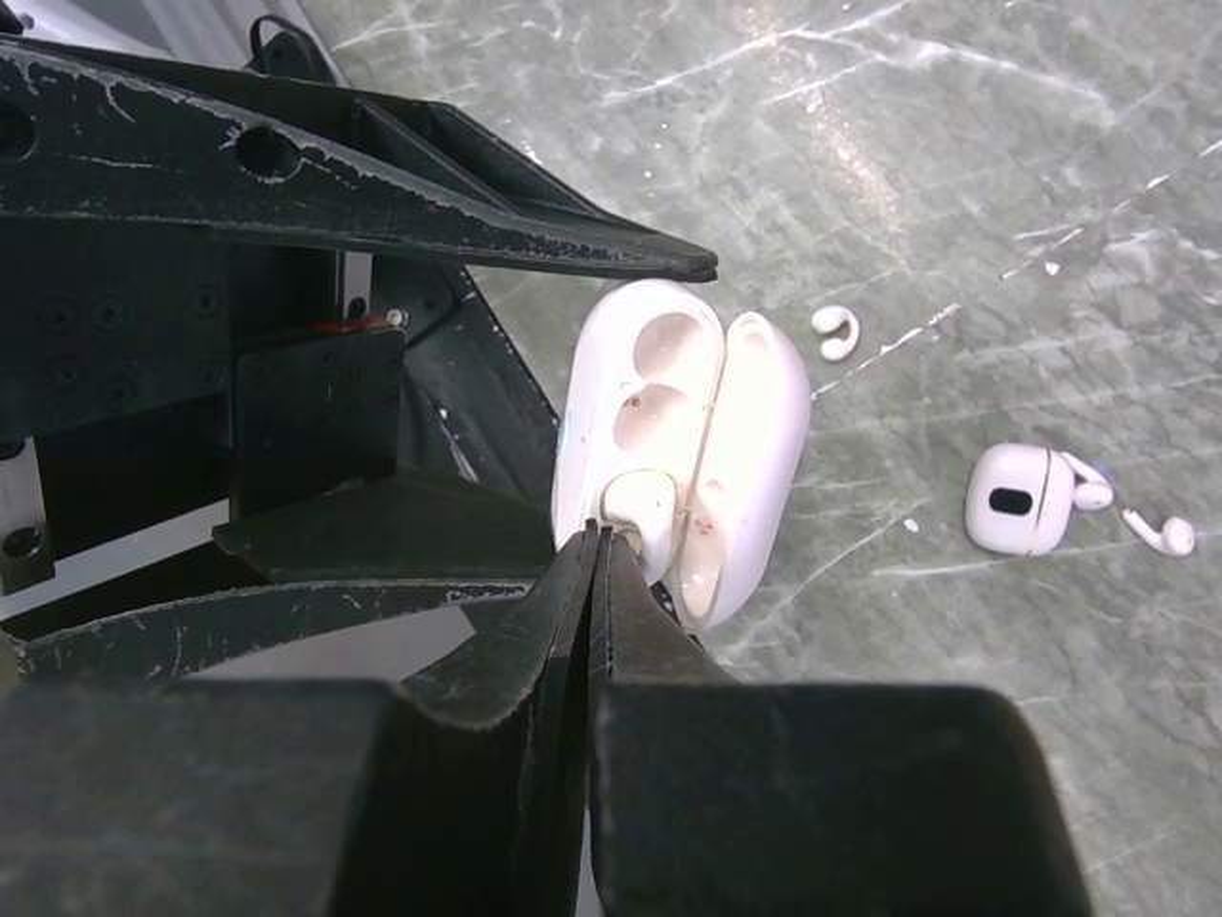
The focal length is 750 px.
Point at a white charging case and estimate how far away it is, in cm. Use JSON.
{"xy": [1020, 491], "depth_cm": 35.5}
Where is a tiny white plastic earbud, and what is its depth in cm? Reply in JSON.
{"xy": [638, 501], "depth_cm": 14.7}
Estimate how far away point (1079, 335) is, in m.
0.362
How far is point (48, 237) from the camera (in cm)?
11.8
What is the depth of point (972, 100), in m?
0.362
